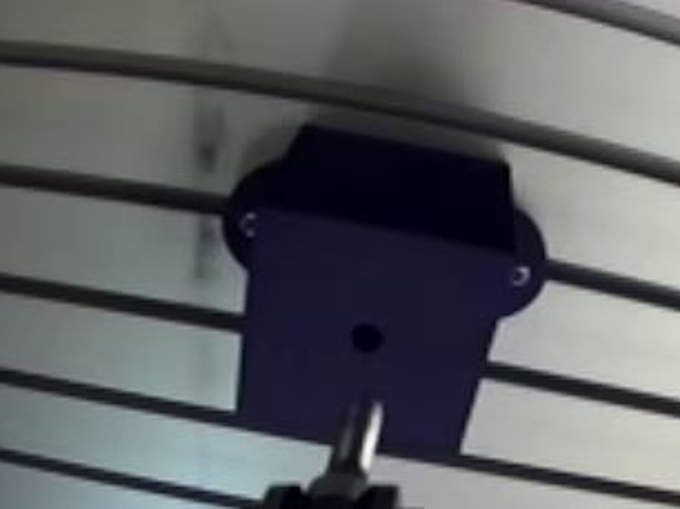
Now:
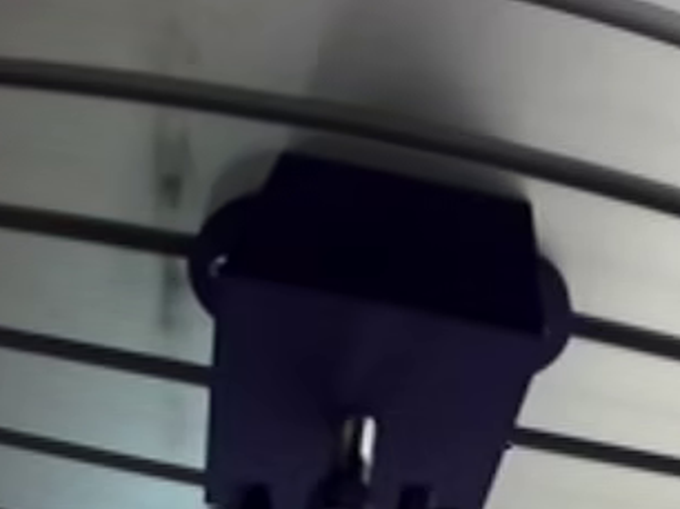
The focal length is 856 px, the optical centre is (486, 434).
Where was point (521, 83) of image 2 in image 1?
[499, 63]
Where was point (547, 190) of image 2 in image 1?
[524, 153]
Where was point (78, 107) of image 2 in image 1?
[130, 88]
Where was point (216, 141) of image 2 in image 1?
[247, 116]
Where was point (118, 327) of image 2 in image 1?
[158, 280]
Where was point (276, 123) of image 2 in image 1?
[298, 100]
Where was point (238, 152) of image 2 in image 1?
[266, 125]
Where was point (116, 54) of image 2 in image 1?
[163, 43]
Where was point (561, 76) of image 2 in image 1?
[532, 57]
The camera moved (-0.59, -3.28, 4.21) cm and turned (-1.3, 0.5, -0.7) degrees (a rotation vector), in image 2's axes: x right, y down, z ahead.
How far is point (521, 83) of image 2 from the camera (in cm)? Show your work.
Match in image 1: (499, 63)
Lens distortion: too large to triangulate
Estimated depth: about 21.9 cm
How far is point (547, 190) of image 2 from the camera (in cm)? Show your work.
Match in image 1: (524, 153)
Lens distortion: too large to triangulate
Estimated depth: about 24.1 cm
